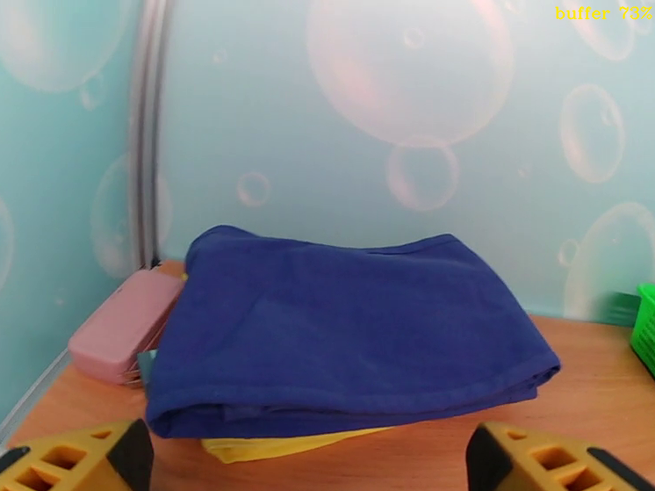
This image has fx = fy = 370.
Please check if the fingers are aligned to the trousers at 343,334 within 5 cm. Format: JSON {"value": false}
